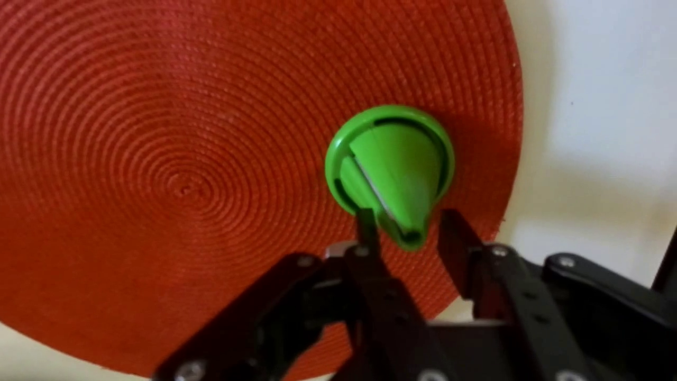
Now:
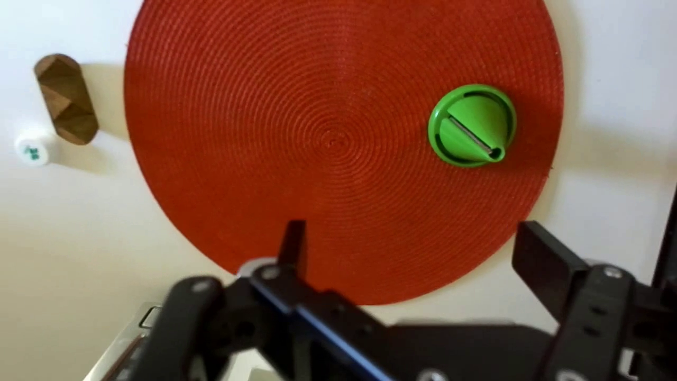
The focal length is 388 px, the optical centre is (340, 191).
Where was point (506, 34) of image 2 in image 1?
[437, 33]
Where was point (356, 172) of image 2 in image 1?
[229, 229]
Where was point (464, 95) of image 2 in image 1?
[375, 123]
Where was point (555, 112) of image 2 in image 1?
[509, 149]
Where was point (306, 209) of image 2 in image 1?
[163, 277]
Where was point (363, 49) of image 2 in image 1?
[211, 51]
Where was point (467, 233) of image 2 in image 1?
hidden
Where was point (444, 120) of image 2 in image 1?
[345, 160]
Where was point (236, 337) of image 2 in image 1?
on the gripper
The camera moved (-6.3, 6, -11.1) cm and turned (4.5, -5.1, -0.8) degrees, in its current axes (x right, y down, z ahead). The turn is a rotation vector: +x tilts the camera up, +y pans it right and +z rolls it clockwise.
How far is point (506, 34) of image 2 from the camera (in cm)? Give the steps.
In image 1: (437, 33)
Lens distortion: small
With the camera's turn undone = (437, 33) rotated by (-4.5, 5.1, 0.8) degrees = (473, 65)
Disparity in x = 473 − 506 = -33 px
Pixels from centre = 473 − 340 = 133 px
Depth = (focal length × move right − pixels from centre × move ahead) / disparity = (388 × (-6.3) − 133 × (-11.1)) / (-33) = (-2444.4 − (-1476.3)) / (-33) = -968.1 / (-33) = 29.3 cm
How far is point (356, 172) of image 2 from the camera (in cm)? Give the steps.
In image 1: (229, 229)
Lens distortion: small
With the camera's turn undone = (229, 229) rotated by (-4.5, 5.1, 0.8) degrees = (264, 258)
Disparity in x = 264 − 356 = -92 px
Pixels from centre = 264 − 340 = -76 px
Depth = (focal length × move right − pixels from centre × move ahead) / disparity = (388 × (-6.3) − (-76) × (-11.1)) / (-92) = (-2444.4 − 843.6) / (-92) = -3288 / (-92) = 35.7 cm
